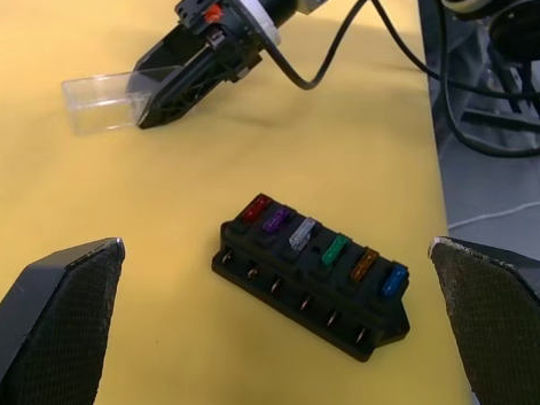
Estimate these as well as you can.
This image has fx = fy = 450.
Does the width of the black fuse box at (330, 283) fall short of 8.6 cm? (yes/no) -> yes
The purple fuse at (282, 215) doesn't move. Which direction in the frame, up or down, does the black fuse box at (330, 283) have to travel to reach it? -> up
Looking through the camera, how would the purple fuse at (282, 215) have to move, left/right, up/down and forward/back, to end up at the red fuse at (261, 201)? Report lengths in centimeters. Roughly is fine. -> left by 1 cm, up by 1 cm, forward by 1 cm
